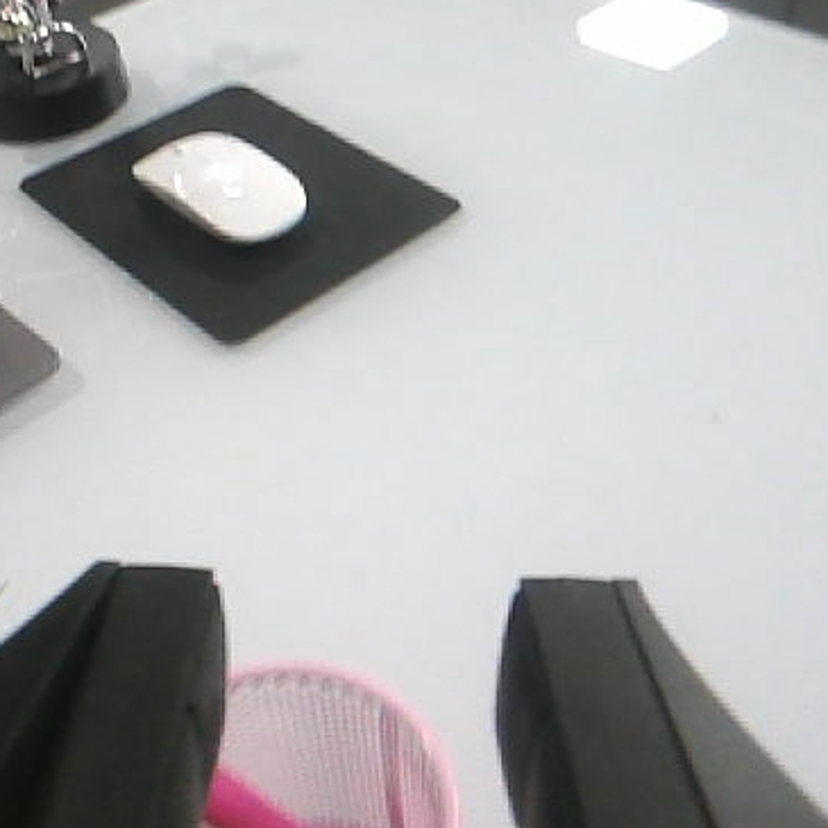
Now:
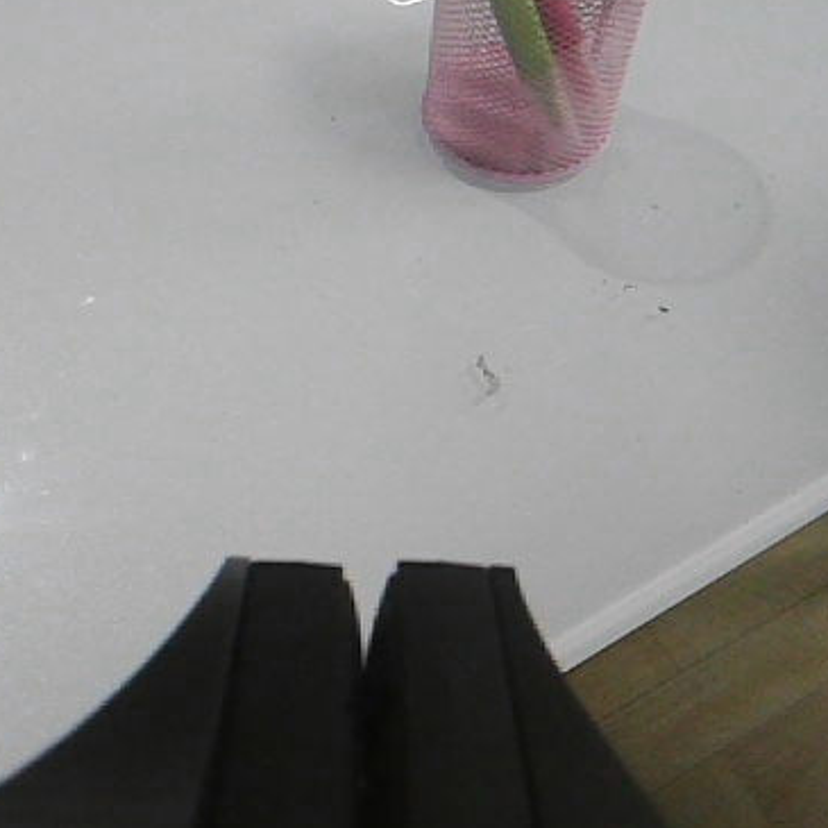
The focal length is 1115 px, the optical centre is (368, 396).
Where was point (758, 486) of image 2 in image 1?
out of view
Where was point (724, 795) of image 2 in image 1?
out of view
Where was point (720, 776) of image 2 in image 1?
out of view
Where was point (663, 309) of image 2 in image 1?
out of view
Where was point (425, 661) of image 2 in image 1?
on the gripper
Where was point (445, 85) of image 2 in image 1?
out of view
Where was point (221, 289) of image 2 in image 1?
out of view
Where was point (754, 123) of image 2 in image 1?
out of view
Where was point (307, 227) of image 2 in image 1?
out of view
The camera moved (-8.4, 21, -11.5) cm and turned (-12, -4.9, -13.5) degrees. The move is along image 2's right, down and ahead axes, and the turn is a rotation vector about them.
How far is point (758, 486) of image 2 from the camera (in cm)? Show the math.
Same point in image 1: out of view, so can't triangulate
Depth by eye ~ 37.8 cm
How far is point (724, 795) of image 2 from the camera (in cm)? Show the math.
Same point in image 1: out of view, so can't triangulate
Depth by eye ~ 103.6 cm
